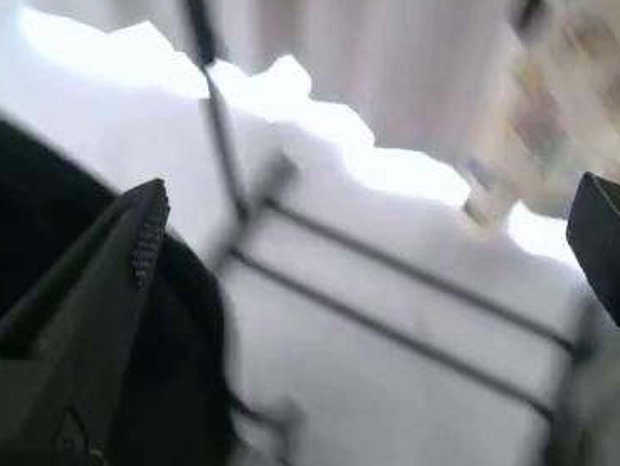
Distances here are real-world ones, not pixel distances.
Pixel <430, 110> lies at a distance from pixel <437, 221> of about 24.5 centimetres.
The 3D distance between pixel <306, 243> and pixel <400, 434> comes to 42.7 centimetres.
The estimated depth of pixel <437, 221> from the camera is 118.2 centimetres.
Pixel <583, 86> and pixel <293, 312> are 79.0 centimetres apart.
